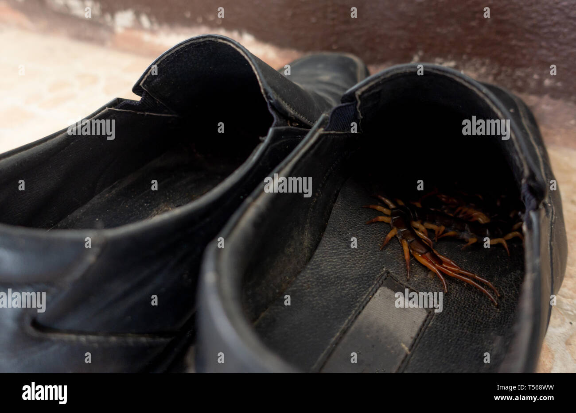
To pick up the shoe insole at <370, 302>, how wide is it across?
6.7 centimetres
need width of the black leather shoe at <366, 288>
11.2 centimetres
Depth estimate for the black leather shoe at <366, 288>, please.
18.2 centimetres
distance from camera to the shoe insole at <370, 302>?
17.9 centimetres
